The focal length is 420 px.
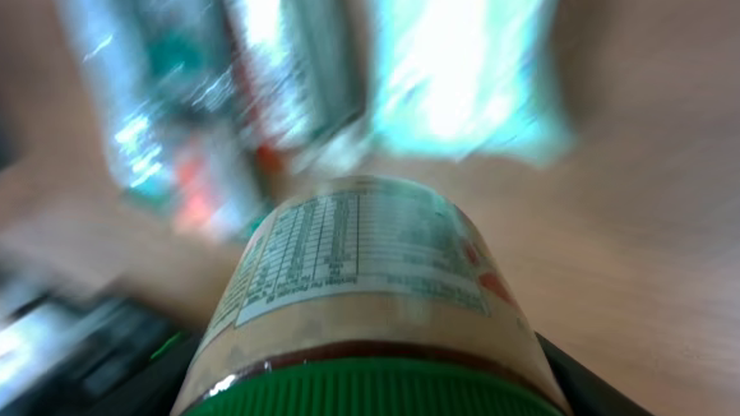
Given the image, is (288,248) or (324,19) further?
(324,19)

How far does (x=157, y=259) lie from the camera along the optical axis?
1.474 feet

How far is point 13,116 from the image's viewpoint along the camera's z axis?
0.43 metres

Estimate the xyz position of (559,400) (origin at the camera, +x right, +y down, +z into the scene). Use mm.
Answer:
(29, 29, 64)

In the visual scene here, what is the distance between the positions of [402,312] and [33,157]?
0.56 m

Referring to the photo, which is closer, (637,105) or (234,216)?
(637,105)

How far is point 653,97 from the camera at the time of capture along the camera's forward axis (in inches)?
6.08

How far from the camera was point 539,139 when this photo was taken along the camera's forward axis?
0.18 meters

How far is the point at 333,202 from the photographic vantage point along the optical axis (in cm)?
8.6

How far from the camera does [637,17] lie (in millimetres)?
144

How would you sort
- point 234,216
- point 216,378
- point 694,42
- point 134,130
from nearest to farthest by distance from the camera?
point 216,378 < point 694,42 < point 234,216 < point 134,130

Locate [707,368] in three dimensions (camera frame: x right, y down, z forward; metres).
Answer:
(0.167, 0.079, 0.204)

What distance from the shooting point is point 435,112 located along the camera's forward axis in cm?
18.7

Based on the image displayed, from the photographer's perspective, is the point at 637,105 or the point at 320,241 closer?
the point at 320,241

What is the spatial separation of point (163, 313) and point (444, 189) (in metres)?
0.42

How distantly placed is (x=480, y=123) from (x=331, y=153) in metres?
0.10

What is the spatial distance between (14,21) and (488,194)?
405mm

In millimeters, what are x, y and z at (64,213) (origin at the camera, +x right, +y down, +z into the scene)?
(-380, 7, 510)

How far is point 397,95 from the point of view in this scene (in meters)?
0.19

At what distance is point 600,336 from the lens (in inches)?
8.81

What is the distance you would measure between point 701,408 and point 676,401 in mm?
10

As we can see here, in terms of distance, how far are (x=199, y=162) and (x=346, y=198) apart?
0.19m

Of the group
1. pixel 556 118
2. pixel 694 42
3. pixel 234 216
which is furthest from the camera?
pixel 234 216
